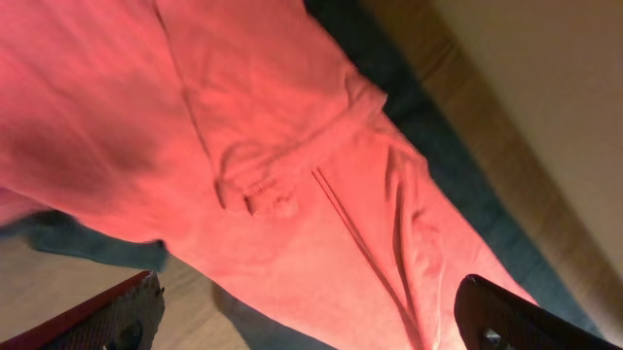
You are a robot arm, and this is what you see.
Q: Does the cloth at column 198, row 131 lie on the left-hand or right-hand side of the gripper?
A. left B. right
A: A
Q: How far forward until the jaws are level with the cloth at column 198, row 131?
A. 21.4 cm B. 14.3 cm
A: B
